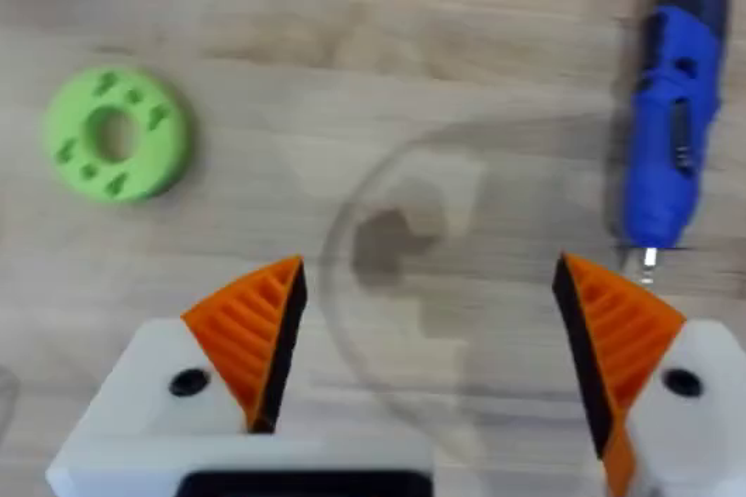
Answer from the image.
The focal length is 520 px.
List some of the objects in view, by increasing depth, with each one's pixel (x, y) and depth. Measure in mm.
- blue electric screwdriver: [676, 99]; 323 mm
- green ring: [162, 144]; 343 mm

